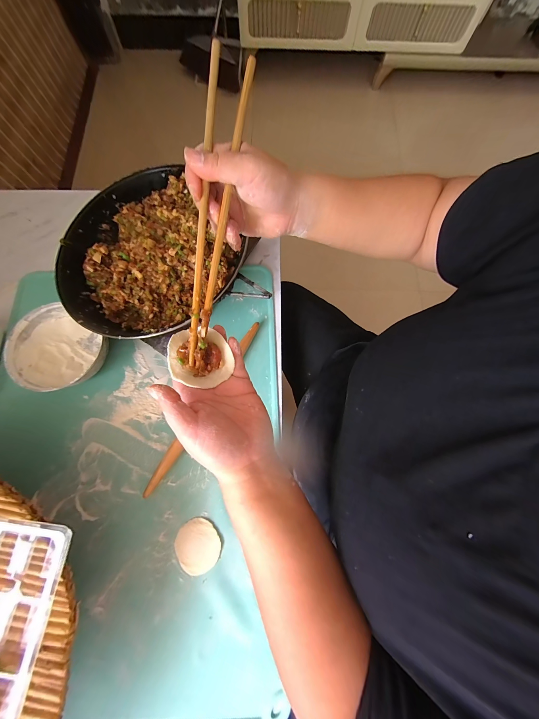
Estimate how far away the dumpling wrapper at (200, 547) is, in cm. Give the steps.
Opposite edges: (197, 517), (197, 576)
Physical size ≈ 9.0 cm
Size in the image = 576 - 517 = 59 px
Focal length ≈ 240 px
Distance from the camera = focal length · physical size / size in the image = 240 · 9.0 / 59 = 36.6 cm
